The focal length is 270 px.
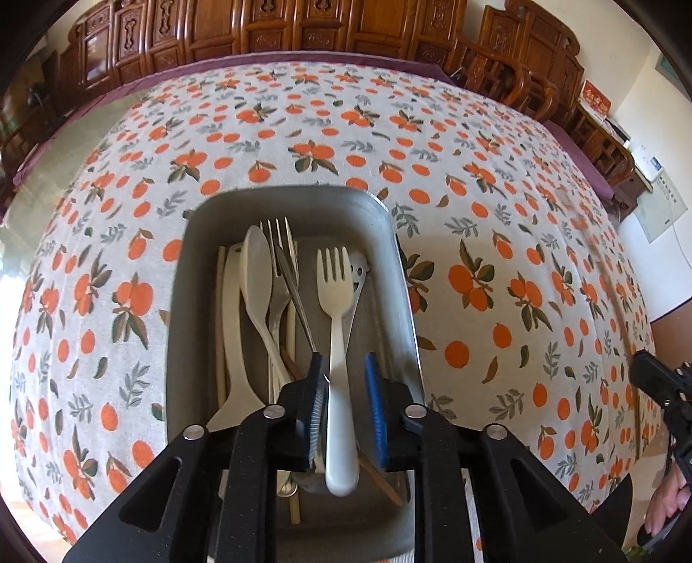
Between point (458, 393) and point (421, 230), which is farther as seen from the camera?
point (421, 230)

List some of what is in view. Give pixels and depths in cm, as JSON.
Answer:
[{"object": "white plastic fork", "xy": [334, 285], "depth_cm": 17.3}, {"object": "grey metal tray", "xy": [285, 195], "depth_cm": 15.4}]

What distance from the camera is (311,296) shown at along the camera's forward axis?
178mm

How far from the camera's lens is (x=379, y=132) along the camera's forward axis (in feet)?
0.913

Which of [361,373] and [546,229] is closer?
[361,373]

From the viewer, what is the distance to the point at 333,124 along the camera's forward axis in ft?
0.903

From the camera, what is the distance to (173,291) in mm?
114

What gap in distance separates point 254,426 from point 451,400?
0.461 feet

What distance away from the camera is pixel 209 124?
0.258 m

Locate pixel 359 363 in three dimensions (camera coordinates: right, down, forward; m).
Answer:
(0.009, 0.044, 0.165)

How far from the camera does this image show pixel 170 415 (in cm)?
9.3

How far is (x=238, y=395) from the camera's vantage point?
0.135m

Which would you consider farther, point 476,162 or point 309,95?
point 309,95

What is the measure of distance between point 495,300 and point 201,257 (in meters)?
0.225

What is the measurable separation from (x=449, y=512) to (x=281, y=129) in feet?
1.110

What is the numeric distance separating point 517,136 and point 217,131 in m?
0.519

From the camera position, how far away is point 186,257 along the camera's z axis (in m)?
0.128

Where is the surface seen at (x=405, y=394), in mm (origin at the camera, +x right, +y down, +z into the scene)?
(22, 38, 93)
